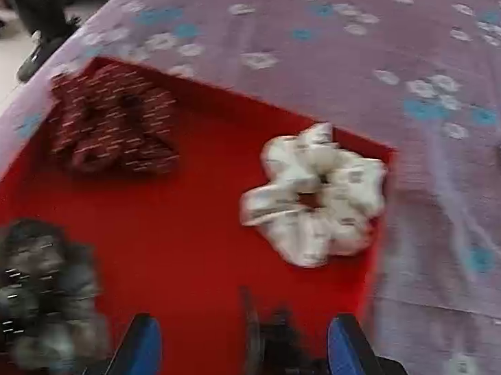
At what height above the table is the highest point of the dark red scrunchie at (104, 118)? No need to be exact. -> 5 cm
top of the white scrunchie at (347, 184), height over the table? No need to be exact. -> 4 cm
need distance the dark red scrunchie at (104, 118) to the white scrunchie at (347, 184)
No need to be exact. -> 16 cm
